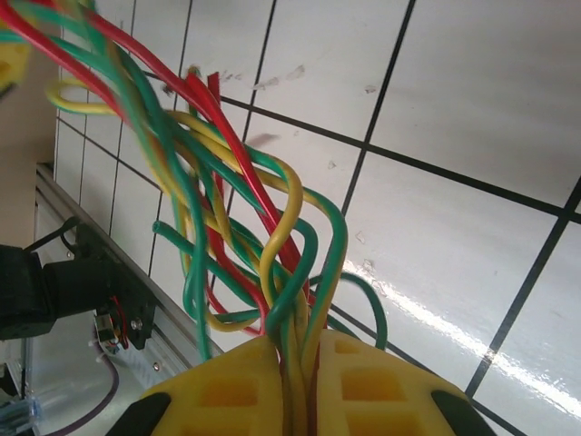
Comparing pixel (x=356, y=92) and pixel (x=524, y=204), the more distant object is pixel (x=356, y=92).
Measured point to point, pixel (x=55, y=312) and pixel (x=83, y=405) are 26.5 centimetres apart.
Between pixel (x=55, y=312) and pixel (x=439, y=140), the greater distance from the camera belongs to pixel (x=55, y=312).
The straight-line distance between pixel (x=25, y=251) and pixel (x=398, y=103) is 38.1 centimetres.
